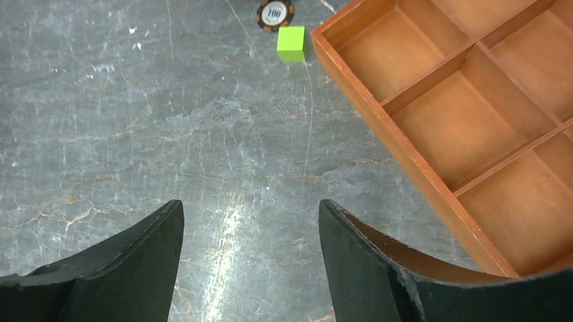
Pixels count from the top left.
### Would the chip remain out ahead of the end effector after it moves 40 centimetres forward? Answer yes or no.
No

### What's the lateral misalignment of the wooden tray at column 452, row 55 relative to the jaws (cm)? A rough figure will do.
Right: 15 centimetres

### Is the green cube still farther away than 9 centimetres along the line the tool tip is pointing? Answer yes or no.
Yes

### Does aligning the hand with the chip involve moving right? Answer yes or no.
Yes

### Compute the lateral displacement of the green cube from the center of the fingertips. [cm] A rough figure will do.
Right: 4 centimetres

